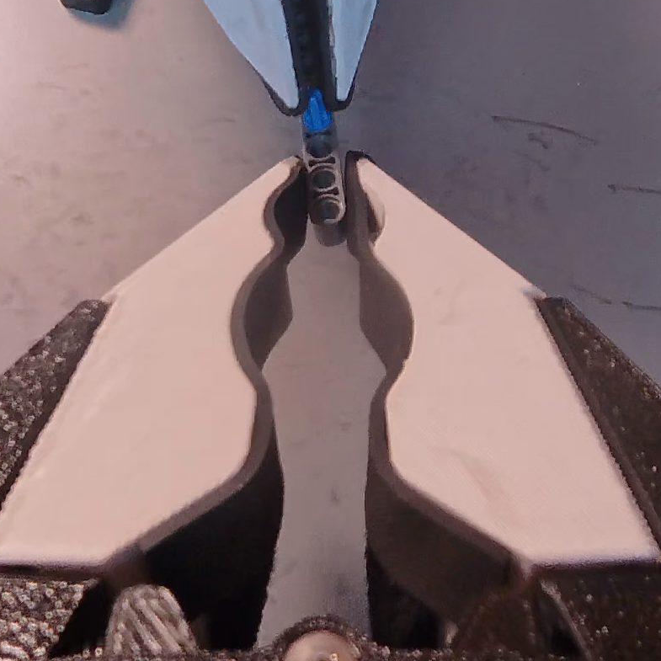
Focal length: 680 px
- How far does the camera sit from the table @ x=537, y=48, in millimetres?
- approx. 210 mm
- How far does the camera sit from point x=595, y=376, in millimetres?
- approx. 86 mm
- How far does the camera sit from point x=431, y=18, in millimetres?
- approx. 208 mm
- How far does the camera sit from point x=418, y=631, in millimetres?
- approx. 170 mm
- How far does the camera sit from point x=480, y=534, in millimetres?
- approx. 69 mm
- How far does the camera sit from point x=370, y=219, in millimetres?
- approx. 123 mm
